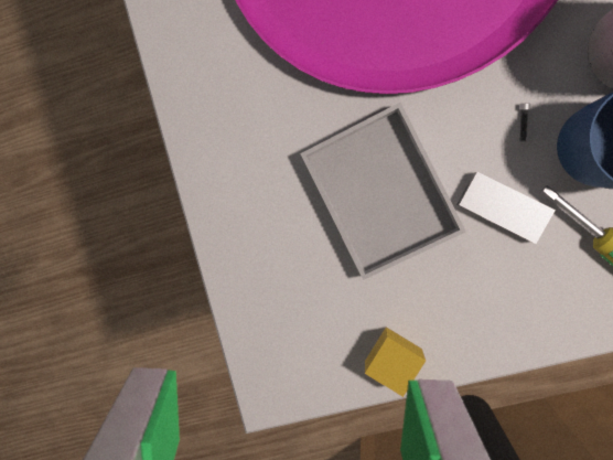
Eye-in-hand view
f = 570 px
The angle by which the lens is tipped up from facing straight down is 7 degrees.
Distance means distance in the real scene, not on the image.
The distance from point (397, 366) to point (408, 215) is 11.4 cm.
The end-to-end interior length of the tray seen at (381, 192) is 10.1 cm.
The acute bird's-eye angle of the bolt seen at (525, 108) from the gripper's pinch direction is 89 degrees.
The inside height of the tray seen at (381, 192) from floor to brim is 1.8 cm.
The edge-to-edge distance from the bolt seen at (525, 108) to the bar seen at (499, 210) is 3.5 cm.
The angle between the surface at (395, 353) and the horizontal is 0 degrees.
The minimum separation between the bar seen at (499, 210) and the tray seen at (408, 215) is 0.5 cm.
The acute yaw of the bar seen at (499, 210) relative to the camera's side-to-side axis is 28 degrees.
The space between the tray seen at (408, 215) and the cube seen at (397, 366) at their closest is 4.4 cm.
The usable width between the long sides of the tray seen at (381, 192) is 7.7 cm.
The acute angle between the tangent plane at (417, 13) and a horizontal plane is 0 degrees.
